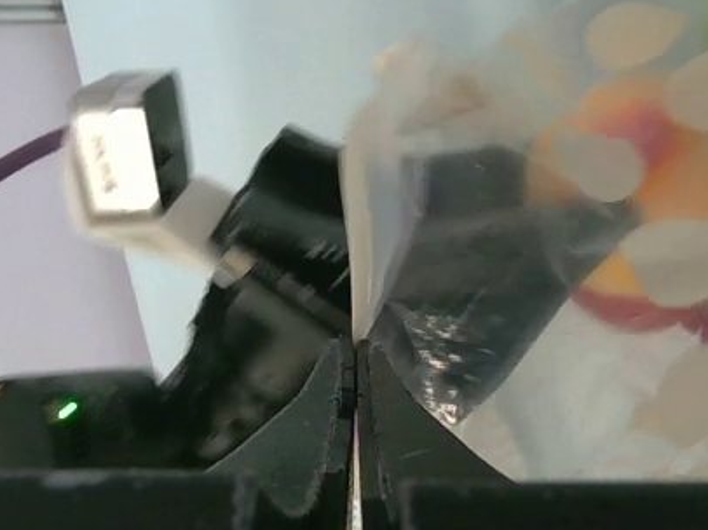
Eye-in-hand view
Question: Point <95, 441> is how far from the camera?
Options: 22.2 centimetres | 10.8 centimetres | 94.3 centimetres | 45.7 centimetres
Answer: 22.2 centimetres

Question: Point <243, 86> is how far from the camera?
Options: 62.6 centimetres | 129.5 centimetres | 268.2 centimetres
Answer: 62.6 centimetres

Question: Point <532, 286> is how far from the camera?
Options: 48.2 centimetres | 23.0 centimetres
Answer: 23.0 centimetres

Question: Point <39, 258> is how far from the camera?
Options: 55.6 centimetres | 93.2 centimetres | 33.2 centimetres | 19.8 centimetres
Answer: 93.2 centimetres

